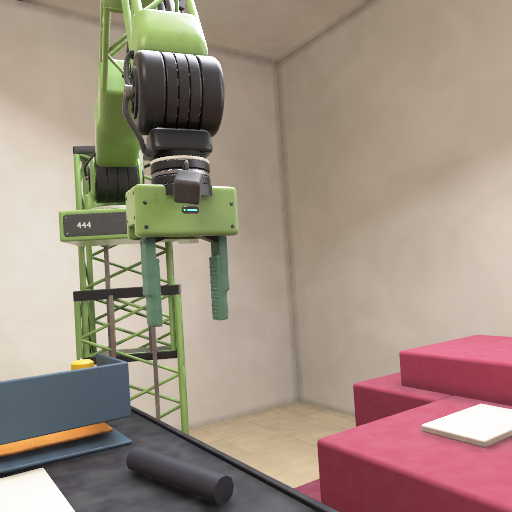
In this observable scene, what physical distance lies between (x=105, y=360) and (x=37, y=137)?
1.97 m

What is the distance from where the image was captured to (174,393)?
9.527 ft

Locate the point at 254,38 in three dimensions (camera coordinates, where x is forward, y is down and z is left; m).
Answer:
(3.134, -1.387, 0.010)

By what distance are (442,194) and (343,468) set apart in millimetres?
1819

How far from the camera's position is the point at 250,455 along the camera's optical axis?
96.41 inches

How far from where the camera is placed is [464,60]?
232.0 centimetres

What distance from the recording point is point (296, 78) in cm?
333.5

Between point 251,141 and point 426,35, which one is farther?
point 251,141

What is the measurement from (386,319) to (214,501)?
226.8 cm

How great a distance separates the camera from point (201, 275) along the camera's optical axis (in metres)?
3.06

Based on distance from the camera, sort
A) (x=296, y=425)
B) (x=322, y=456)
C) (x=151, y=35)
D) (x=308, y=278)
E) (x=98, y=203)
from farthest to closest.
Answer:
1. (x=308, y=278)
2. (x=296, y=425)
3. (x=98, y=203)
4. (x=322, y=456)
5. (x=151, y=35)

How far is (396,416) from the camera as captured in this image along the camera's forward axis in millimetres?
1126

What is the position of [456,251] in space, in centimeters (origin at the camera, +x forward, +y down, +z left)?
(238.5, -2.2, -97.3)

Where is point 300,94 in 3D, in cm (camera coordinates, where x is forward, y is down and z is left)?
(330.6, -108.6, -29.9)

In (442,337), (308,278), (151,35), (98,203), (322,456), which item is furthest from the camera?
(308,278)

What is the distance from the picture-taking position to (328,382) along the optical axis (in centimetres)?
316.4

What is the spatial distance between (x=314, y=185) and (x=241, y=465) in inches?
103.37

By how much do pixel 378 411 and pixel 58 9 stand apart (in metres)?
2.61

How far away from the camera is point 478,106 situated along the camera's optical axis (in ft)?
7.45

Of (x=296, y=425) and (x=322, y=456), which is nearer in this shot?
(x=322, y=456)

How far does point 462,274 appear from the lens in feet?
7.75

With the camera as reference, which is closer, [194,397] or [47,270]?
[47,270]

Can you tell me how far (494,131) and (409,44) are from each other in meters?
0.71
